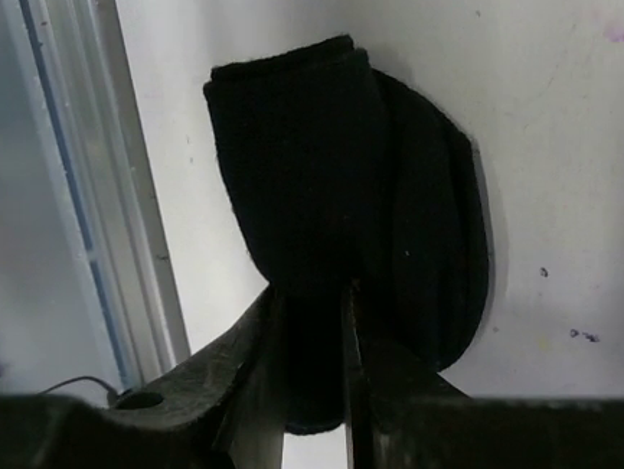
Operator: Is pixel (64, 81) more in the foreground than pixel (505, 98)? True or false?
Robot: false
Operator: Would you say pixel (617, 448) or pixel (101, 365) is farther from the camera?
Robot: pixel (101, 365)
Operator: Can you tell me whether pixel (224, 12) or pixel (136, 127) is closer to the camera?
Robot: pixel (224, 12)
